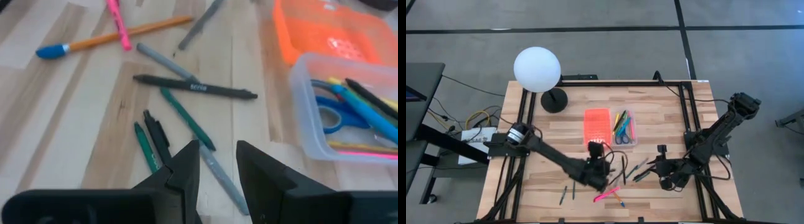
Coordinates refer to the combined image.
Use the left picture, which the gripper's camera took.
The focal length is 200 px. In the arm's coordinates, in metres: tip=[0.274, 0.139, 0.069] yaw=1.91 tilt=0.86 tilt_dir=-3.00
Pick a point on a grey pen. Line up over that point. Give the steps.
Grey pen: pixel (217, 173)
Spot straight below the gripper: (188, 177)
Error right in the image: about 0.028 m
Error up in the image: about 0.006 m
Image right, in the arm's axes = (cos(yaw), sin(yaw)) = (cos(1.91), sin(1.91)) = (-0.333, 0.943)
Image up, in the arm's axes = (-sin(yaw), cos(yaw)) = (-0.943, -0.333)
Move = error right * image right + error up * image up = 0.028 * (-0.333, 0.943) + 0.006 * (-0.943, -0.333) = (-0.015, 0.024) m
Target = tip + move = (0.274, 0.139) + (-0.015, 0.024) = (0.259, 0.163) m
Length of the move = sqrt((-0.015)^2 + 0.024^2) = 0.028 m
Lined up to begin with (within 0.02 m)? 0.028 >= 0.02, so no
